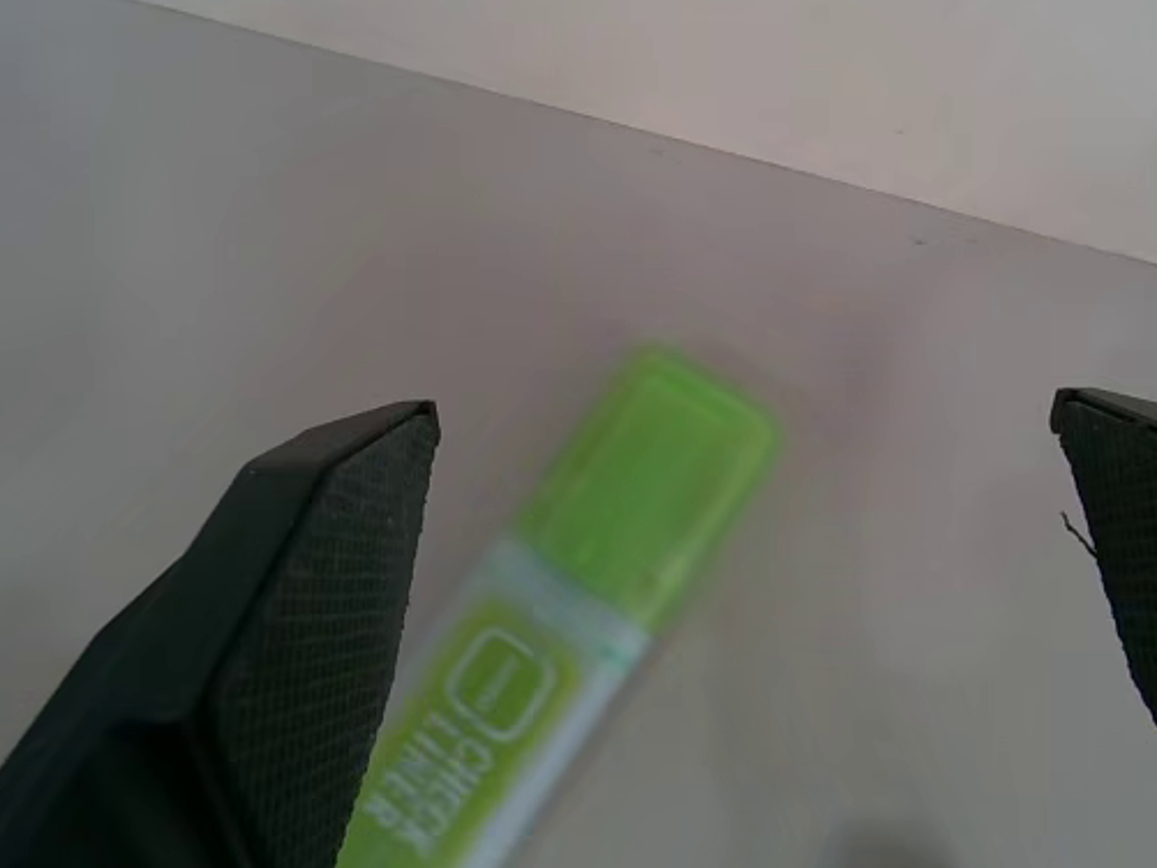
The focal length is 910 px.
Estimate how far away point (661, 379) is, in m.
0.16
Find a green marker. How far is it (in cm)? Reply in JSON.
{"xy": [560, 610], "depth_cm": 14.6}
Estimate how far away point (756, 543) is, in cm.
14.5
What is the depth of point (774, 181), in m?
0.17
